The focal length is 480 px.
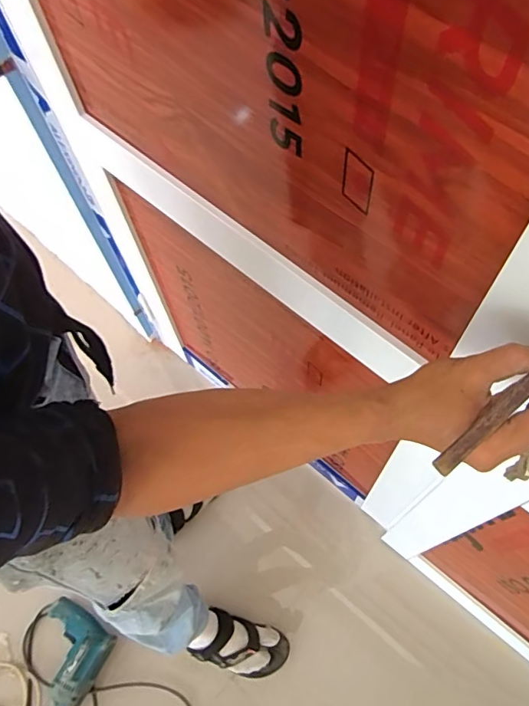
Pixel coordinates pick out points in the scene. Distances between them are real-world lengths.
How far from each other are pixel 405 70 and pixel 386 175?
8.3 centimetres

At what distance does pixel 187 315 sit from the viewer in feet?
3.71

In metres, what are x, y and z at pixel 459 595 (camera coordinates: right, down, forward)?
(0.454, 0.566, 1.005)

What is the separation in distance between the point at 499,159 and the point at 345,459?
807 mm

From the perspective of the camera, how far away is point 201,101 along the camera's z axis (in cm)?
54.1

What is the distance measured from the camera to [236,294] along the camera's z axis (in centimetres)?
85.6

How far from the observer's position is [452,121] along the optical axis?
0.33m

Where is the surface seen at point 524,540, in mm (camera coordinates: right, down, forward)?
(377, 271, 621)

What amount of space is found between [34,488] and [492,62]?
14.33 inches

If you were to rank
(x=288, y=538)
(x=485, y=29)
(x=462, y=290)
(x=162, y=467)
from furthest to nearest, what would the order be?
(x=288, y=538)
(x=462, y=290)
(x=162, y=467)
(x=485, y=29)

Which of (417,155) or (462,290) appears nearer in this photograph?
(417,155)

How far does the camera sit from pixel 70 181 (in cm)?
96.8

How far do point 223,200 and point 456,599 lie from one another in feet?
3.24

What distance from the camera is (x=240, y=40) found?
1.441 ft

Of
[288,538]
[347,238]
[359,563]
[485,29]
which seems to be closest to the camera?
[485,29]

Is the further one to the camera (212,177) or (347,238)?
(212,177)

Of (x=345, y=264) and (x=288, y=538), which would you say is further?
(x=288, y=538)

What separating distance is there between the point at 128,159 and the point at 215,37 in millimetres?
475

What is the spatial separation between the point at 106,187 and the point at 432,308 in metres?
0.72

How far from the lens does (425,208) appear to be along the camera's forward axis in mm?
401

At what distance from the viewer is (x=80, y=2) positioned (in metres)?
0.59

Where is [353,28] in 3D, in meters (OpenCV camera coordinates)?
(0.065, -0.220, 0.349)

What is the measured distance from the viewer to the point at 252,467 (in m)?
0.36
